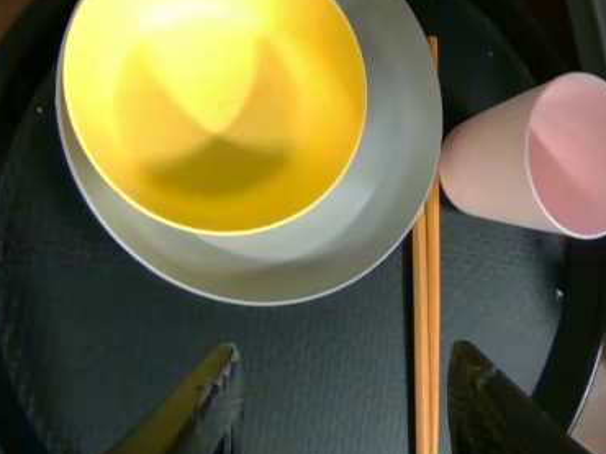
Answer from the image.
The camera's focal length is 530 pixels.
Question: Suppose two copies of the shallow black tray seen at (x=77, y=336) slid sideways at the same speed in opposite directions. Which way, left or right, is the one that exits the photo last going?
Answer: right

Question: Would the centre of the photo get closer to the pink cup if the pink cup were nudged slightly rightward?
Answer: no

